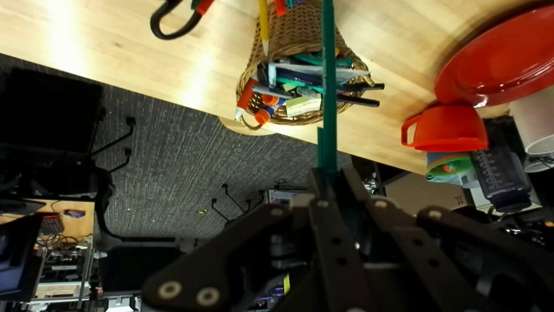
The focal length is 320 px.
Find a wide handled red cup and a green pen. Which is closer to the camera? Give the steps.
Wide handled red cup: pixel (452, 128), depth ≈ 62.7 cm
Green pen: pixel (330, 100), depth ≈ 16.7 cm
Depths: 16.7 < 62.7
Closer: green pen
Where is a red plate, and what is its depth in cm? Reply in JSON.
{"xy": [502, 61], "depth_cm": 57.1}
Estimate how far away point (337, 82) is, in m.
0.391
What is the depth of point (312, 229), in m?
0.107
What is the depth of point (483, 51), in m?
0.539
